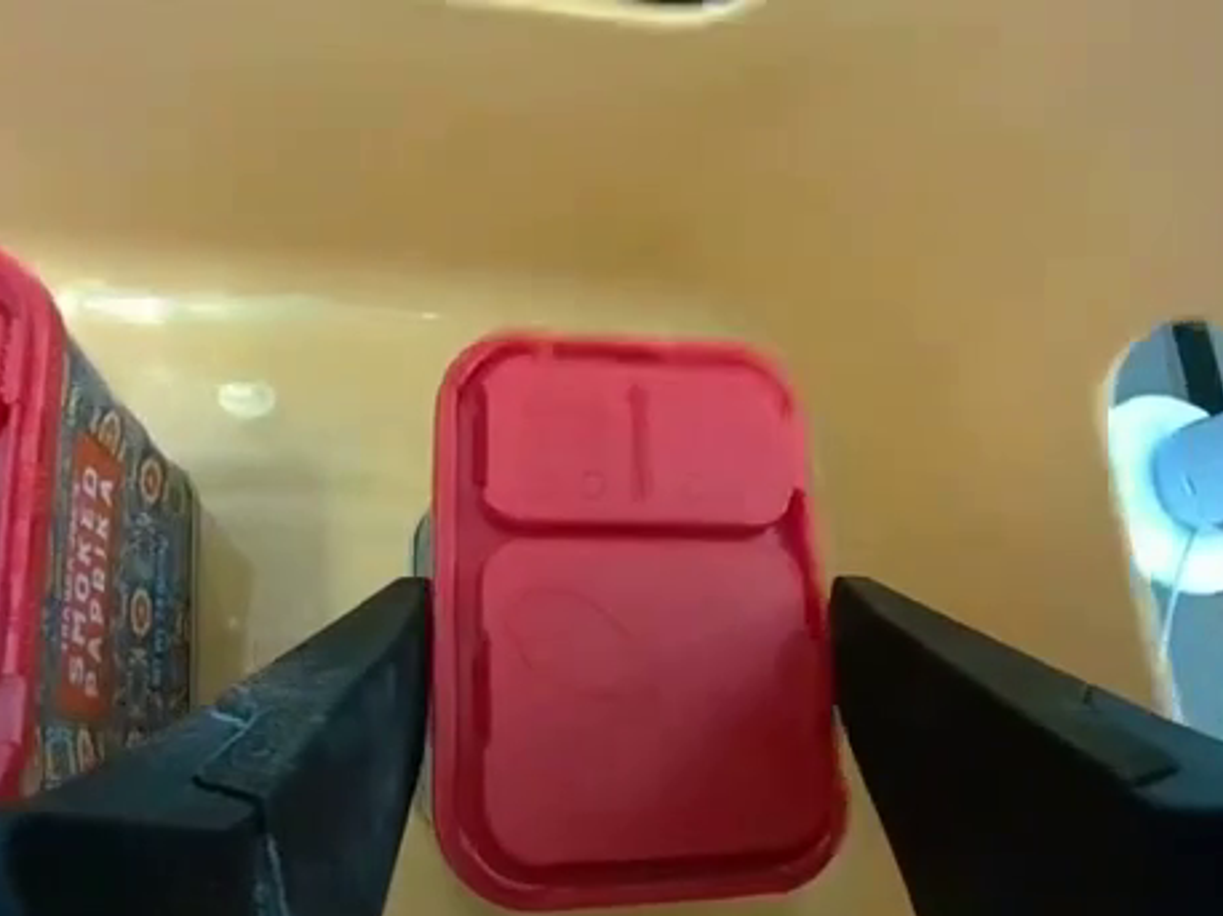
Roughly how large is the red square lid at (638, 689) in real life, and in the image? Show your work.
Real size ≈ 6.2 cm
Edges: (638, 343), (638, 901)
Size in pixels = 901 − 343 = 558 px
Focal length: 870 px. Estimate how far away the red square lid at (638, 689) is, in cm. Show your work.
Distance = focal length × real size / size in pixels = 870 × 6.2 / 558 = 9.7 cm
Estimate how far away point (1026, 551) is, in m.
0.132
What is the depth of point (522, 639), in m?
0.094
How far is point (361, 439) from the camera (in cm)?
18.4
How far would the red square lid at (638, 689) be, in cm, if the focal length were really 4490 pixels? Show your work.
Distance = focal length × real size / size in pixels = 4490 × 6.2 / 558 = 49.9 cm
